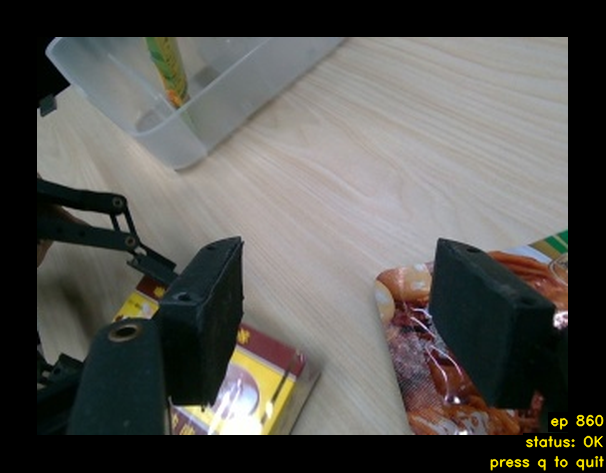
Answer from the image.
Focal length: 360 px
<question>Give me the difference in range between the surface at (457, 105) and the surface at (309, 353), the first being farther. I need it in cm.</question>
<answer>approx. 5.8 cm</answer>
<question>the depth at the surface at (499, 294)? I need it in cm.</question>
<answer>approx. 7.3 cm</answer>
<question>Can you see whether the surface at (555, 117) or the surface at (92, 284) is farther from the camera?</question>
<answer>the surface at (92, 284)</answer>
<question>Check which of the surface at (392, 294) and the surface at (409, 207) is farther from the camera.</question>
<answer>the surface at (409, 207)</answer>
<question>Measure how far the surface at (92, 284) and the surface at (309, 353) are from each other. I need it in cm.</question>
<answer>approx. 18.3 cm</answer>
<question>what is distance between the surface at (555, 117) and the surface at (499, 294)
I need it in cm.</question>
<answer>approx. 20.2 cm</answer>
